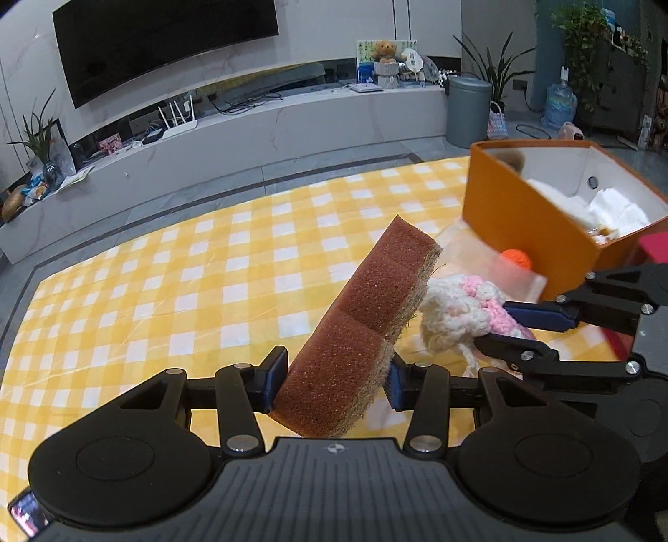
Query: Is pixel column 308, row 124 or is pixel column 526, row 99 the farther one from the camera?
Result: Pixel column 526, row 99
Query: Estimate how far from the lens pixel column 162, row 127 is. Roughly is fine. Don't use digits.
Result: Four feet
Query: What's the spatial distance between pixel column 232, row 168 and pixel column 526, row 99? Roughly is fine. Don't use digits.
Result: Seven feet
Query: What distance separates pixel column 318, row 129 from the camera? Roughly is fine. Don't use digits.
Result: Five feet
Query: How far into the scene is pixel column 356, row 75, counting from the camera? Roughly is fine. Don't use digits.
Result: Five feet
Query: Say the depth of pixel column 232, row 168. Roughly is fine. Don't use digits.
Result: Five feet
Query: Is pixel column 198, row 174 more than 2.8 feet from where the picture was taken? True or false?
Result: True
